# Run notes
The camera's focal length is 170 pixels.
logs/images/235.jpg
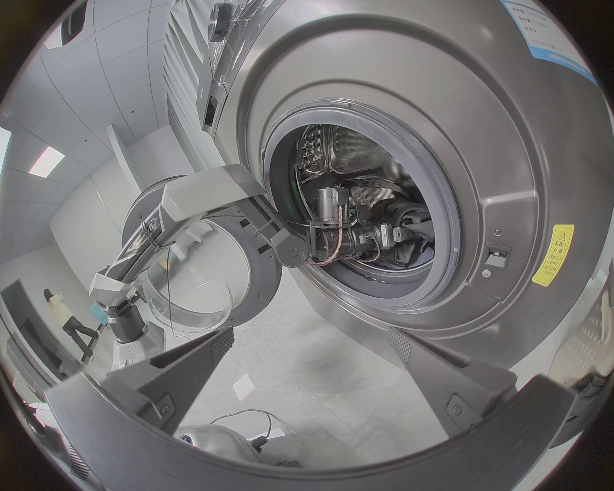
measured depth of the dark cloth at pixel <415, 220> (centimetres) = 31
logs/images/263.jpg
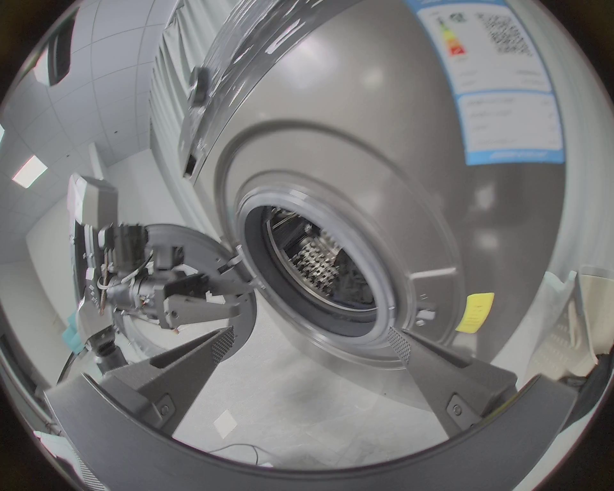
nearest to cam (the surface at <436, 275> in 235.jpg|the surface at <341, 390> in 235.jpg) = surface at <436, 275> in 235.jpg
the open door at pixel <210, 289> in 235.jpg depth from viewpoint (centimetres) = 42
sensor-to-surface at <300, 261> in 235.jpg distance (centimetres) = 27
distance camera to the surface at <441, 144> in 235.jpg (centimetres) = 8
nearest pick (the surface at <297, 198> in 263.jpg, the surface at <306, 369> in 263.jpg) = surface at <297, 198> in 263.jpg
